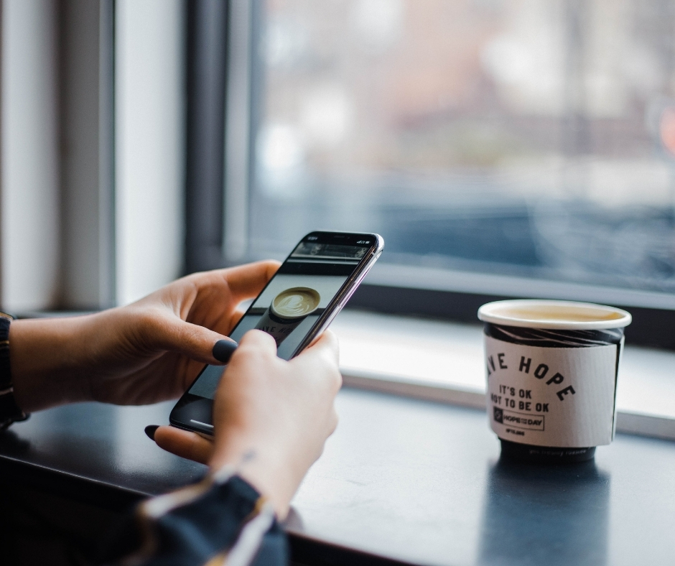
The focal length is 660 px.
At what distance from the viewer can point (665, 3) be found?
853 millimetres

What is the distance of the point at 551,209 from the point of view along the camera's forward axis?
1.00 metres

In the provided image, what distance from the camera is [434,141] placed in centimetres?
113

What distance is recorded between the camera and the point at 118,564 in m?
0.31

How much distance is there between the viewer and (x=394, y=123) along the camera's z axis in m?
1.15

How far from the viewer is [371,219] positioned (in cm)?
123

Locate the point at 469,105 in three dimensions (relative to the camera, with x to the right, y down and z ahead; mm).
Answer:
(216, -290, 1089)

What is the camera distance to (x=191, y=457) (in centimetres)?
50

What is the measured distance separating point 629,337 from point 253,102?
683mm

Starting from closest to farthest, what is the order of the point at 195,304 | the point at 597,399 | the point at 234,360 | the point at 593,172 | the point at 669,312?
1. the point at 234,360
2. the point at 597,399
3. the point at 195,304
4. the point at 669,312
5. the point at 593,172

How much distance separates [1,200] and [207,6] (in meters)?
0.43

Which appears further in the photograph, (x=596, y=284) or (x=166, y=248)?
(x=166, y=248)

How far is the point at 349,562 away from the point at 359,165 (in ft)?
2.90

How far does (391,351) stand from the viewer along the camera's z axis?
83cm

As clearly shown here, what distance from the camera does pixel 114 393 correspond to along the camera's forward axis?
2.08 ft

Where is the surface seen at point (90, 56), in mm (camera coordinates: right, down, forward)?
(-355, -325, 953)

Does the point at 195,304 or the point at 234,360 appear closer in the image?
the point at 234,360

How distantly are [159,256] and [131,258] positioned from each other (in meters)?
0.06

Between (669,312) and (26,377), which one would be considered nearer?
(26,377)

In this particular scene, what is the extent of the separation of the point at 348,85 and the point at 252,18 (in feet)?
0.64

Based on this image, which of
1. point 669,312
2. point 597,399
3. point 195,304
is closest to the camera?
point 597,399

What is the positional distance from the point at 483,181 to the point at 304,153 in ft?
1.03

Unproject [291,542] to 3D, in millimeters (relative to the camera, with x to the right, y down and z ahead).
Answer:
(-29, 165, 422)
